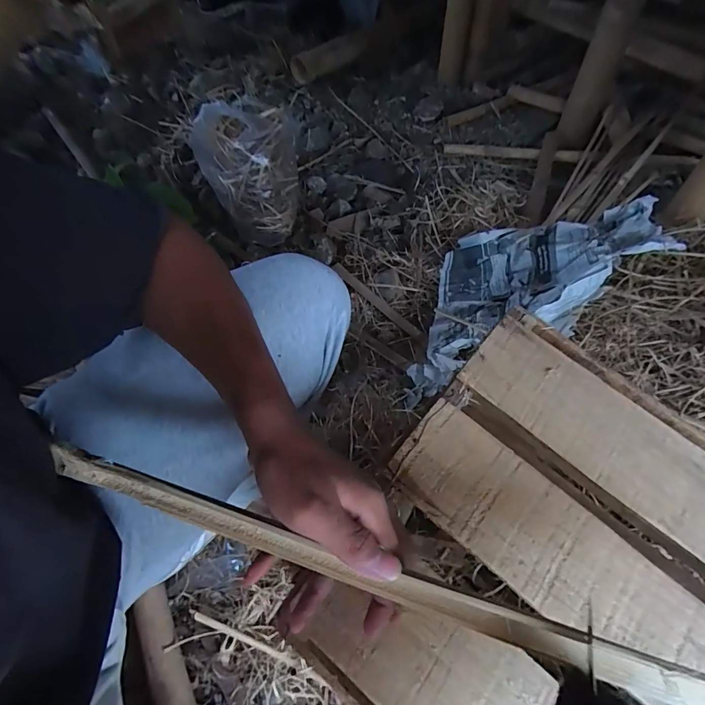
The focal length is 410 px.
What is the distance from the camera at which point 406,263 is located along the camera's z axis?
3.443 feet

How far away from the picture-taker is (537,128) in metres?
1.335

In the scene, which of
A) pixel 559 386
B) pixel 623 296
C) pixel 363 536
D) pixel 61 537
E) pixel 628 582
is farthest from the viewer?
pixel 623 296

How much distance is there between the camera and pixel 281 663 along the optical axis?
0.604 metres

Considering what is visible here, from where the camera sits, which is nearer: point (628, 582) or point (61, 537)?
point (61, 537)

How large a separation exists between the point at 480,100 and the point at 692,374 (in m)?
1.219

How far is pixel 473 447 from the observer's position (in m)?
0.359

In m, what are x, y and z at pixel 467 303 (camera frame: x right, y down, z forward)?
(0.264, -0.113, 0.932)

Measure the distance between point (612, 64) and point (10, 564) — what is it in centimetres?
156.9

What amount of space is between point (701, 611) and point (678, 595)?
0.018 m

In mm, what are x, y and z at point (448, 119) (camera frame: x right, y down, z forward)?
(312, -758, 1322)

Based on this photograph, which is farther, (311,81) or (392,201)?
(311,81)

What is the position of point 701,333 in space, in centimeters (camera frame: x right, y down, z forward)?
(68.3, -3.6, 79.7)

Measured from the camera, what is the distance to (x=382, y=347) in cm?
90.3

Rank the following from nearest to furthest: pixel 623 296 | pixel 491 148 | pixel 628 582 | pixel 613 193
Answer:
pixel 628 582 < pixel 623 296 < pixel 613 193 < pixel 491 148

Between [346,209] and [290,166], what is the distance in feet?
0.788

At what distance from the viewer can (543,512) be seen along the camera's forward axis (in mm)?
337

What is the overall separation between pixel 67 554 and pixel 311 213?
98.7 centimetres

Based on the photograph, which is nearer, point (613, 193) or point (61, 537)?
point (61, 537)

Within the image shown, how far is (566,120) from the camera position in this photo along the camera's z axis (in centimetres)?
126.2

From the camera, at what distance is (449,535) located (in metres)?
0.324

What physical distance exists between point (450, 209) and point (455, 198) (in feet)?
0.129

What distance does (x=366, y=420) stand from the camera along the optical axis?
2.347ft
